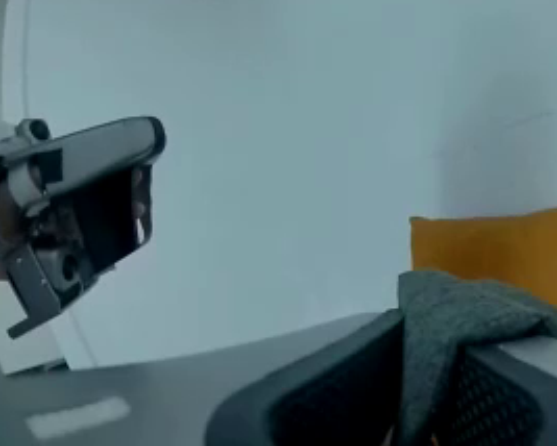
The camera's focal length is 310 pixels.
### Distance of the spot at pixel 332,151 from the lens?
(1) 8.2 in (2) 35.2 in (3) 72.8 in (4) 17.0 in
2

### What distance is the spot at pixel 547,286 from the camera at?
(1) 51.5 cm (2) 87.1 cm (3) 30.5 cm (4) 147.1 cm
3

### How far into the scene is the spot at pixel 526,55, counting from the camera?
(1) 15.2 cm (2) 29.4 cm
2

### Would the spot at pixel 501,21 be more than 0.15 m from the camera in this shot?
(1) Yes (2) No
1

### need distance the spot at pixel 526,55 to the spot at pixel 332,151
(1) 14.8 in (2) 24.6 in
2

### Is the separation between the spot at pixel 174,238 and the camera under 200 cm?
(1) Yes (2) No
1

